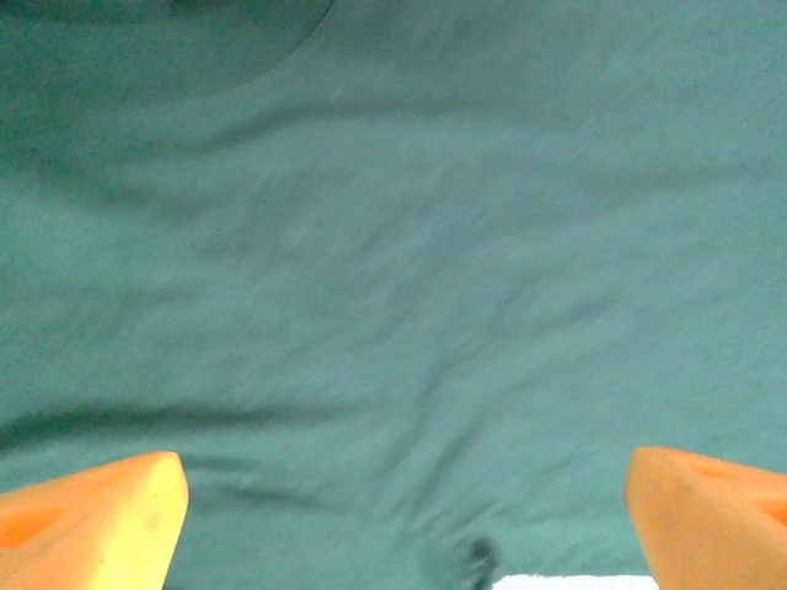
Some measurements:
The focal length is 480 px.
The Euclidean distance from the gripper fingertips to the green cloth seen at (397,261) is 11.9 centimetres.
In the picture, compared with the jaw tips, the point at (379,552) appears lower.
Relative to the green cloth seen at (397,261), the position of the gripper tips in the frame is lower.
